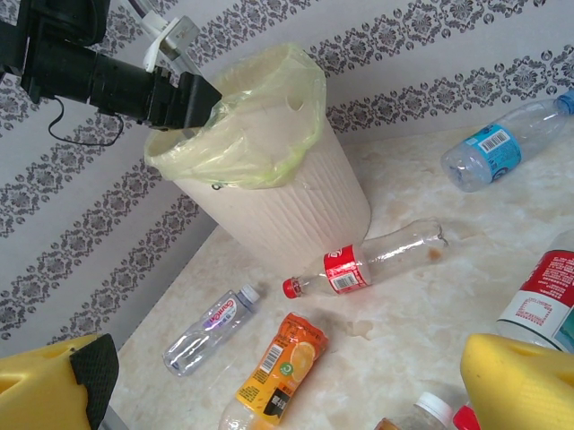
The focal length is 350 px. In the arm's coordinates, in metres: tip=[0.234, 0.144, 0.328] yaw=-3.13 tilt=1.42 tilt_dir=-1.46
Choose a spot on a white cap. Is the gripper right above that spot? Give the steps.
White cap: at (431, 409)
Spot straight below the gripper: below the picture
Gap right in the picture ≈ -0.015 m
Gap up in the picture ≈ 0.097 m
Picture right, in the arm's axes = (cos(yaw), sin(yaw)) = (cos(-3.13), sin(-3.13)) = (-1.000, -0.012)
Picture up, in the arm's axes = (-sin(yaw), cos(yaw)) = (0.012, -1.000)
Move = gap right · picture right + gap up · picture up = -0.015 · (-1.000, -0.012) + 0.097 · (0.012, -1.000) = (0.016, -0.097) m
Target = tip + move = (0.234, 0.144) + (0.016, -0.097) = (0.250, 0.047) m
Length of the move = √(0.016² + (-0.097)²) = 0.098 m
Lined up (within 0.02 m)? 0.098 ≥ 0.02, so no
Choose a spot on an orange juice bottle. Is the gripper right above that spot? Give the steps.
Orange juice bottle: at (278, 356)
Spot straight below the gripper: below the picture
Gap right in the picture ≈ -0.169 m
Gap up in the picture ≈ 0.194 m
Picture right, in the arm's axes = (cos(yaw), sin(yaw)) = (cos(-3.13), sin(-3.13)) = (-1.000, -0.012)
Picture up, in the arm's axes = (-sin(yaw), cos(yaw)) = (0.012, -1.000)
Move = gap right · picture right + gap up · picture up = -0.169 · (-1.000, -0.012) + 0.194 · (0.012, -1.000) = (0.171, -0.192) m
Target = tip + move = (0.234, 0.144) + (0.171, -0.192) = (0.405, -0.048) m
Length of the move = √(0.171² + (-0.192)²) = 0.257 m
Lined up (within 0.02 m)? 0.257 ≥ 0.02, so no
